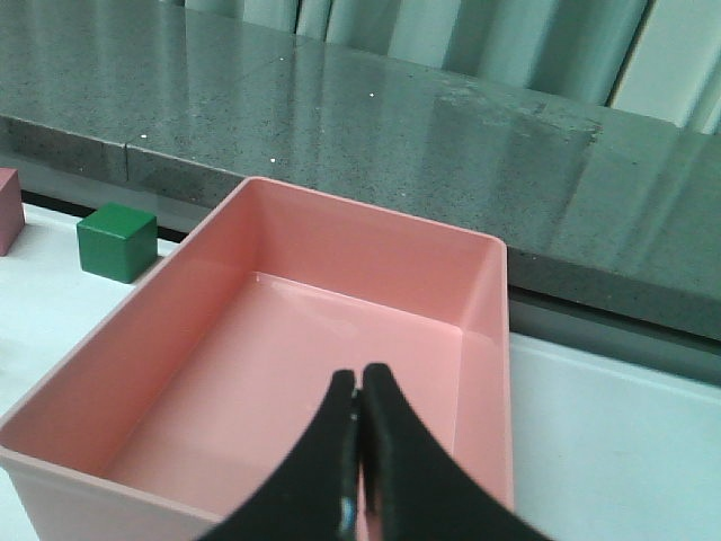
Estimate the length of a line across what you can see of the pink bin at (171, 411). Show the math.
Physical size: about 26.7 cm
Edge pixels: (58, 363), (508, 351)
Apparent size = sqrt((508 - 58)^2 + (363 - 351)^2) = 450 px
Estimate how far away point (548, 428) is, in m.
0.452
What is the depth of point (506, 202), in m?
0.582
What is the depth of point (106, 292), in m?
0.498
